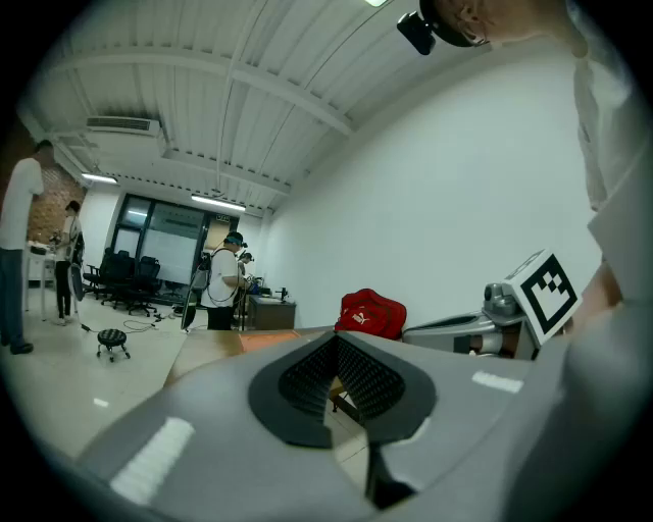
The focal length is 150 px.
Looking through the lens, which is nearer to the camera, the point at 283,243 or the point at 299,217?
the point at 299,217

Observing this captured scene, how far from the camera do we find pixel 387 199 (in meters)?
1.015

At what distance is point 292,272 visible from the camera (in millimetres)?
2069

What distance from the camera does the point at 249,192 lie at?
10.083 feet

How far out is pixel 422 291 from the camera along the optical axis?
0.739m

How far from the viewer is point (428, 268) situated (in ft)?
2.422

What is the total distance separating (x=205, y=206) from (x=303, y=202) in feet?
9.981

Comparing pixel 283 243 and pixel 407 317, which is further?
pixel 283 243

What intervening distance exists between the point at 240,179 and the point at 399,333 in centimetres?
311.1

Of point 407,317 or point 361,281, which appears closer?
point 407,317

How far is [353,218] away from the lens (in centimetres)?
127.5

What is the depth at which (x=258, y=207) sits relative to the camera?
3.794 m

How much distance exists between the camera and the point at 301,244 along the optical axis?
6.569ft

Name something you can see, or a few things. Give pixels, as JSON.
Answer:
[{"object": "box", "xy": [267, 342]}]

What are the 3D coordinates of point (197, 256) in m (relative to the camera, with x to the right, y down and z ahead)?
(-3.304, -0.096, 3.166)

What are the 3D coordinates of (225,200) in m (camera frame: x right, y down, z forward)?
(-2.641, -1.536, 3.360)

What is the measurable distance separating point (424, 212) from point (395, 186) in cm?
32.1

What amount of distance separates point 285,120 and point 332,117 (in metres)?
0.678
